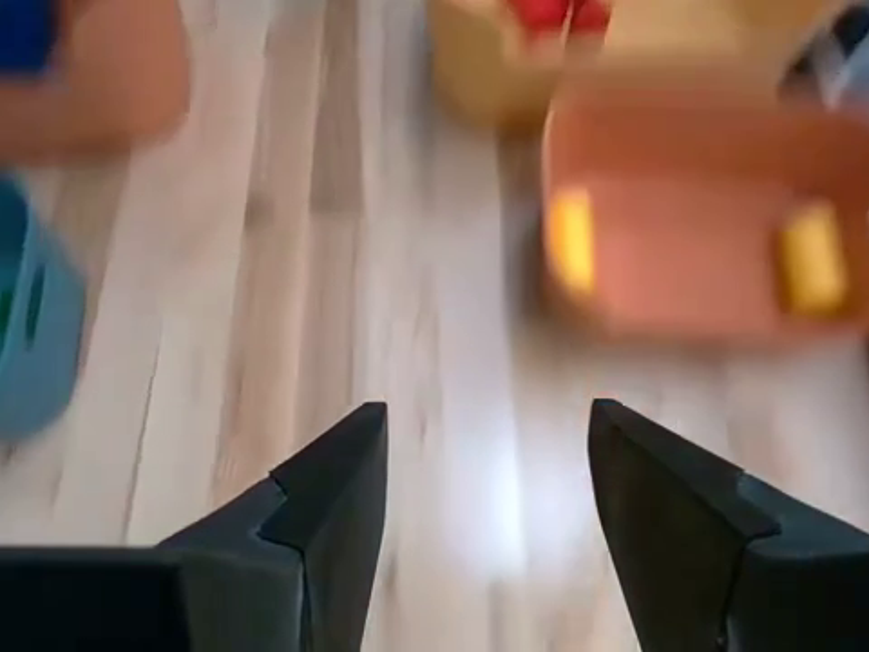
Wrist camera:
The yellow block seen at x=811, y=261 on the left side of the tool? Return JSON.
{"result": false}

How far should you strafe to line up with the small orange bin seen at x=696, y=160, in centimeters? Return JSON. Count right as positive.
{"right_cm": 16.8}

If the hand keeps moving straight where it points, how far until the fingertips are level with the yellow block seen at x=811, y=261, in centimeters? Return JSON.
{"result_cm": 25.1}

Tool frame: the small orange bin seen at x=696, y=160's up/down offset from the tool axis, in centimeters? Return JSON. Positive means down.
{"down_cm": -2.5}

Along the gripper's forward direction, how far do the fingertips have left to the small orange bin seen at x=696, y=160, in centimeters? Return JSON.
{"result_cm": 30.8}

